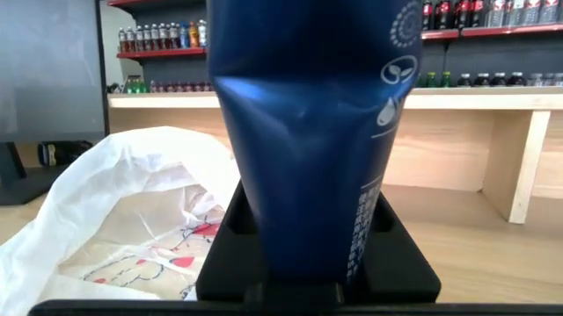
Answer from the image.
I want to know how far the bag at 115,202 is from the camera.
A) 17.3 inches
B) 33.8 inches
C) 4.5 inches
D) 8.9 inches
A

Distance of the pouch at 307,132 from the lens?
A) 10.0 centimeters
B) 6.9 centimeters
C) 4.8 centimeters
C

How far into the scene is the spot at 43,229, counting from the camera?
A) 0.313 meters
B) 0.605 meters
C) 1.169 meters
A

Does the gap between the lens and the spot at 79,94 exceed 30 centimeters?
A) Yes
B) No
A

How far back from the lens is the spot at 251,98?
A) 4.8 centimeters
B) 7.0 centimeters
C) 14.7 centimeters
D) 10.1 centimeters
A

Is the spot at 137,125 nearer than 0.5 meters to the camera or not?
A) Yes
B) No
B

